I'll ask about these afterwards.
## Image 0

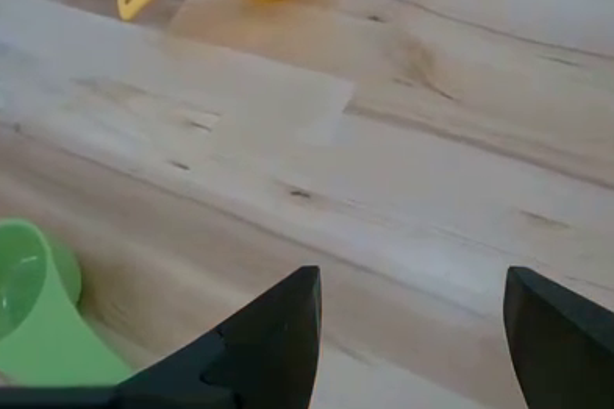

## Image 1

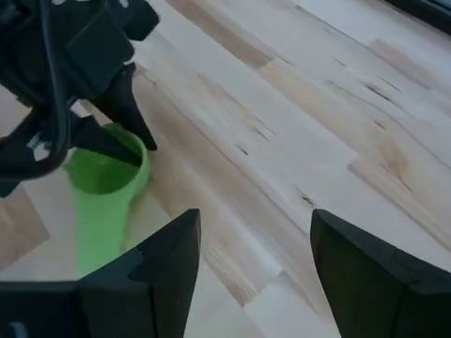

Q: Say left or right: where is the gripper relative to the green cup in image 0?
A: right
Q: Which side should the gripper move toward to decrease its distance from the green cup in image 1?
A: left
